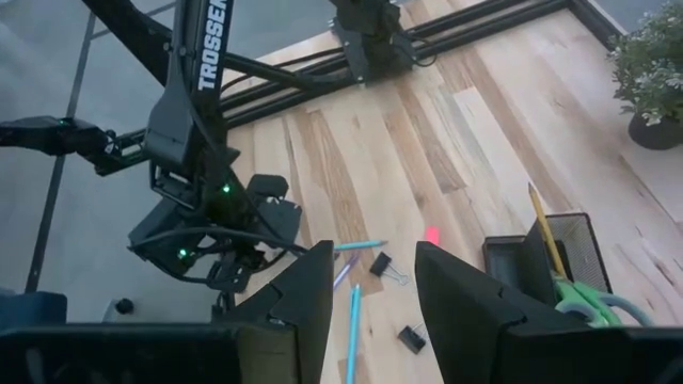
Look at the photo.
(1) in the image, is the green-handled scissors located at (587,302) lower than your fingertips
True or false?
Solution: True
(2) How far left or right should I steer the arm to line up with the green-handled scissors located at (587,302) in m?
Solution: Right by 0.227m
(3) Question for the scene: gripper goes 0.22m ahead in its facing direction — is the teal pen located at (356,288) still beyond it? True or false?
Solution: True
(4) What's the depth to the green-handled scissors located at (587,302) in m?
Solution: Around 0.331m
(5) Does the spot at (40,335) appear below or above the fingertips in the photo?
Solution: Below
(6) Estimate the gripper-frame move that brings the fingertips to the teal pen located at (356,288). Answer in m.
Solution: Right by 0.010m, down by 0.254m, forward by 0.333m
